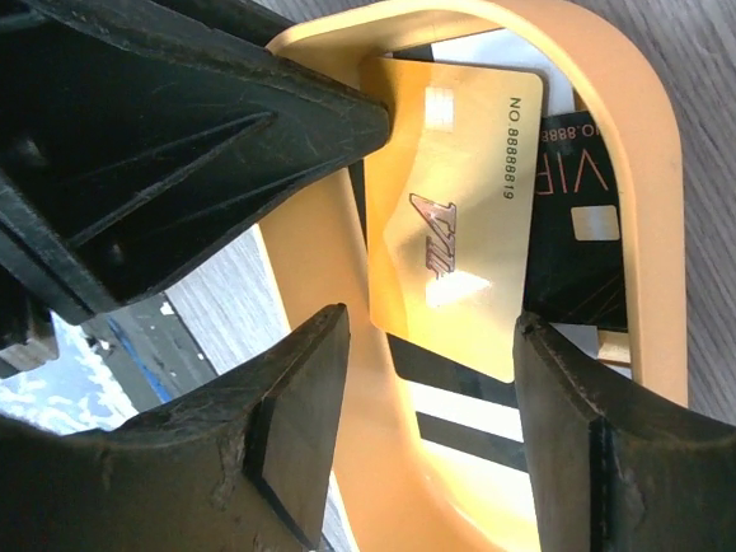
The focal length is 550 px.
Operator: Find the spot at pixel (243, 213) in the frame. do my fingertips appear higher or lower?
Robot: lower
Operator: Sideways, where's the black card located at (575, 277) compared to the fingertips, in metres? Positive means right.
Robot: 0.037
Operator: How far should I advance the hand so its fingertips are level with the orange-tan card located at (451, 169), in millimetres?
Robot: 26
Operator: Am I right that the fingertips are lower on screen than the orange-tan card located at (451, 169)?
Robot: yes
